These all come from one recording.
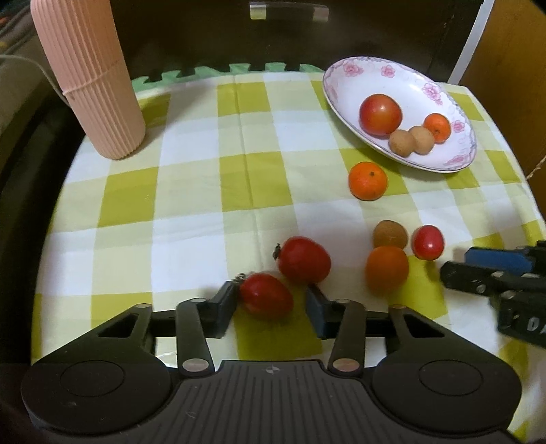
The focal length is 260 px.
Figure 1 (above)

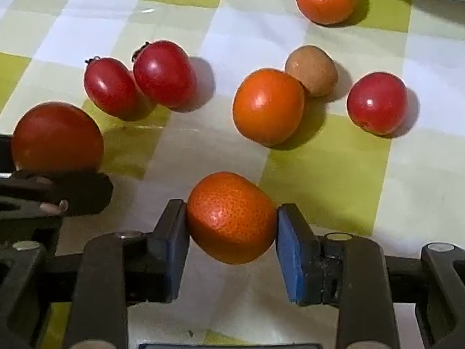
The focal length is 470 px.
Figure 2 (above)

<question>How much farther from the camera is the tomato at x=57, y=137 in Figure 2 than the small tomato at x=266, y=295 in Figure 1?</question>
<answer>5.6 centimetres</answer>
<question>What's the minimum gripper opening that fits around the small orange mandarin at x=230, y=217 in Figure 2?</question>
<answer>roughly 3.0 centimetres</answer>
